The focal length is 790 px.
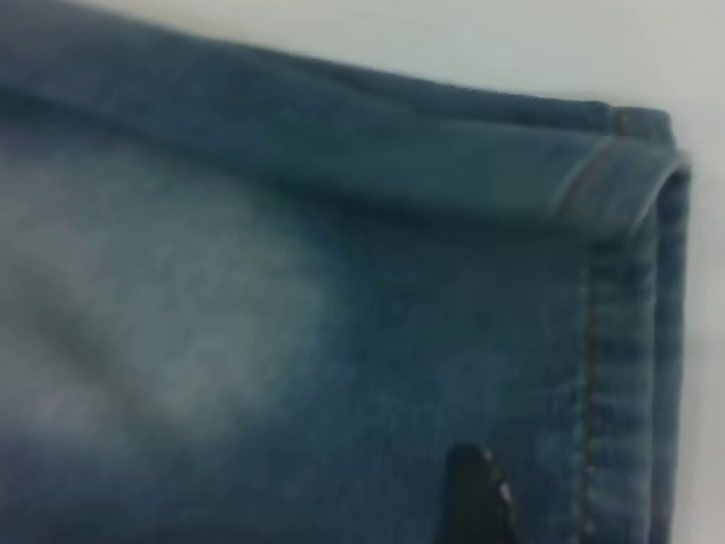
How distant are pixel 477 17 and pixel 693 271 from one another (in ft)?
0.36

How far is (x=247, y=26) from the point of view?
27.8 centimetres

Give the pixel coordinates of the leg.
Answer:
(126, 321)

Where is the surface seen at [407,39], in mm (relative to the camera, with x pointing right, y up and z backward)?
(15, 79, -269)

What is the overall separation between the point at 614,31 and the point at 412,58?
66 mm

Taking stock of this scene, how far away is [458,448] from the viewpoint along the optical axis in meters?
0.24

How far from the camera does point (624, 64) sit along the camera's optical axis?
25.8 cm

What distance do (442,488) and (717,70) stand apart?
15.8 cm

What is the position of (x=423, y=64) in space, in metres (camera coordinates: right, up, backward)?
(0.021, 0.070, -0.266)

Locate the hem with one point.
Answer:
(619, 359)

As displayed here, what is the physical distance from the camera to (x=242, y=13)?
0.28m

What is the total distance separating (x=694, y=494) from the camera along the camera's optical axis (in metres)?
0.23

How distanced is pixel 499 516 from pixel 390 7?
211mm

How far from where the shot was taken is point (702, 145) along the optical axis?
0.816 ft

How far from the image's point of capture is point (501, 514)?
0.10 meters

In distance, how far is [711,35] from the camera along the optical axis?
10.08 inches
